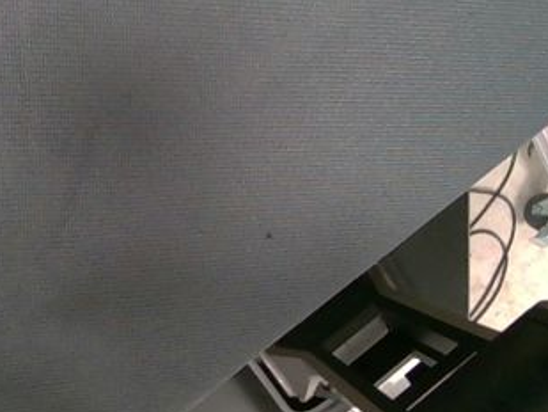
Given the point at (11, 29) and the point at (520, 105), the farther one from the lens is the point at (520, 105).
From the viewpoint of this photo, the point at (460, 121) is 19 cm away.
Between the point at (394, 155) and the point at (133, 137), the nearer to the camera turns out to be the point at (133, 137).
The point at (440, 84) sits 18 cm from the camera.
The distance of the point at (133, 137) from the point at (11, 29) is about 4 cm.
